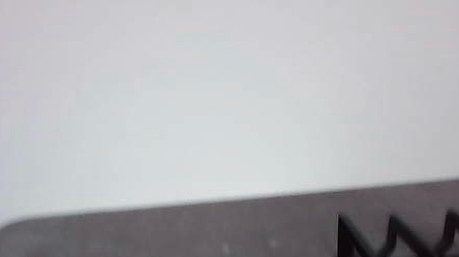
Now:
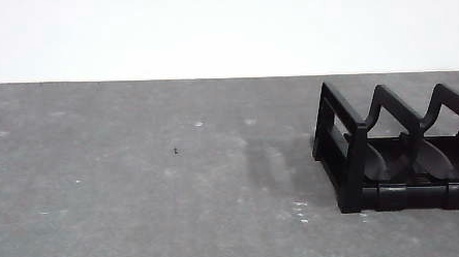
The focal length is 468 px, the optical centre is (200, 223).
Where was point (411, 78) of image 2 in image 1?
[428, 191]
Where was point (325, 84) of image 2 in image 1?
[340, 216]
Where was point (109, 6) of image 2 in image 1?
[140, 145]
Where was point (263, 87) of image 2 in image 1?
[284, 206]
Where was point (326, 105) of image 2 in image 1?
[344, 233]
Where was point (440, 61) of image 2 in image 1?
[454, 170]
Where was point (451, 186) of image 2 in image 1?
out of view
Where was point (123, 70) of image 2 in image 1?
[154, 198]
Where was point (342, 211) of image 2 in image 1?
out of view
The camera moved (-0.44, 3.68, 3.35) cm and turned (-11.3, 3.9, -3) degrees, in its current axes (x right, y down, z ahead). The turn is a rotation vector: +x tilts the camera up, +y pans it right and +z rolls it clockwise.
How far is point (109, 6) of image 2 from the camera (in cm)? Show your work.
In image 1: (140, 145)
Lens distortion: small
Corrected for the turn = (140, 145) rotated by (11.3, -3.9, 3) degrees = (110, 40)
Parallax in y = 40 - 6 = 34 px
Pixels from centre = 40 - 223 = -183 px
Depth = (focal length × move down - pixels from centre × move ahead) / parallax = (468 × 3.68 - (-183) × 3.35) / 34 = (1722.24 - (-613.05)) / 34 = 2335.29 / 34 = 68.7 cm
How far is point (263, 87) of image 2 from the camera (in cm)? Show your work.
In image 1: (284, 206)
Lens distortion: small
Corrected for the turn = (284, 206) rotated by (11.3, -3.9, 3) degrees = (256, 116)
Parallax in y = 116 - 87 = 29 px
Pixels from centre = 116 - 223 = -107 px
Depth = (focal length × move down - pixels from centre × move ahead) / parallax = (468 × 3.68 - (-107) × 3.35) / 29 = (1722.24 - (-358.45)) / 29 = 2080.69 / 29 = 71.7 cm
